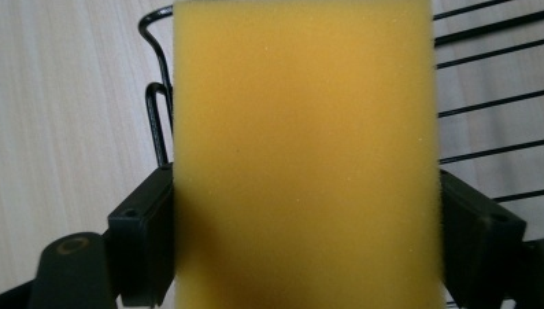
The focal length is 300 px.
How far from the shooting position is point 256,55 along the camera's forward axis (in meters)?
0.065

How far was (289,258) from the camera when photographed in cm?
7.2

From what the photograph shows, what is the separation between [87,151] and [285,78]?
0.504 ft

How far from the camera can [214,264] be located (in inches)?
2.91

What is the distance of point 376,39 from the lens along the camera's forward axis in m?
0.064

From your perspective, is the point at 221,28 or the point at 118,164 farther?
the point at 118,164

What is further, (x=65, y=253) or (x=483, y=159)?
(x=483, y=159)

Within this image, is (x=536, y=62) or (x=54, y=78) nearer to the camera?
(x=536, y=62)

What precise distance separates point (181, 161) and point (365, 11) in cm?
5.4

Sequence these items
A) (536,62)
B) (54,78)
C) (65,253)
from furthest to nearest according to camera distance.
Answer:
1. (54,78)
2. (536,62)
3. (65,253)

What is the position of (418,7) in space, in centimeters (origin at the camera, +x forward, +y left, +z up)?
(6.4, -3.1, 3.2)

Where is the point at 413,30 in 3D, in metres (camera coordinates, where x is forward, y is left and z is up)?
(0.064, -0.030, 0.027)

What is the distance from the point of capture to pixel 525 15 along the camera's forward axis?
0.141 metres

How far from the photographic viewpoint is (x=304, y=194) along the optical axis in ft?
0.237

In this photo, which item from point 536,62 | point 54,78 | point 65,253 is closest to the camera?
point 65,253

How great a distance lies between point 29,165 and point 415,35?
0.694 feet

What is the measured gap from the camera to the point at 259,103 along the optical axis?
0.067m

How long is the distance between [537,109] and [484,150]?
0.097 ft

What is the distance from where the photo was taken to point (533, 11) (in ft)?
0.462

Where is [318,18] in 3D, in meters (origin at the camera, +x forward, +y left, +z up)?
(0.066, -0.010, 0.030)

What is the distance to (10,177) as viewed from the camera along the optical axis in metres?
0.177

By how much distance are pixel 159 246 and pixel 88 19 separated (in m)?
0.163

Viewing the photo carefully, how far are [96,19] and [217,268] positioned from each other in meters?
0.167
